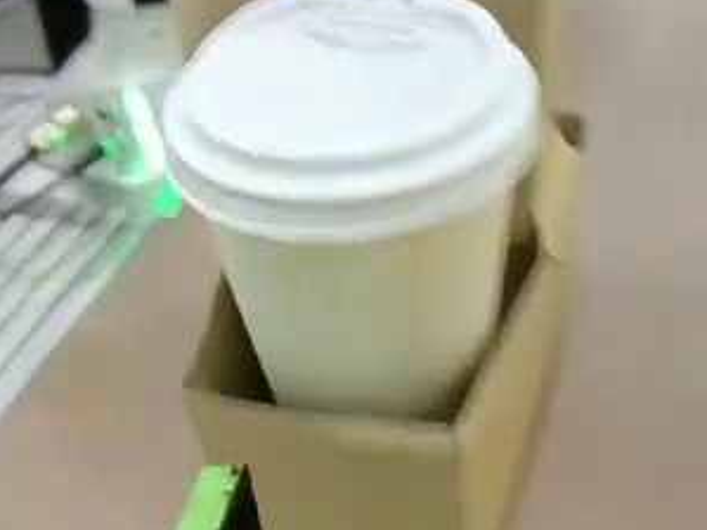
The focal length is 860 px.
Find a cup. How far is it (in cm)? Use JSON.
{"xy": [355, 124], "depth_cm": 17.7}
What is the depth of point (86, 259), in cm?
66.2
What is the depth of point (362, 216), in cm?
17.7
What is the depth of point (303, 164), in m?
0.174
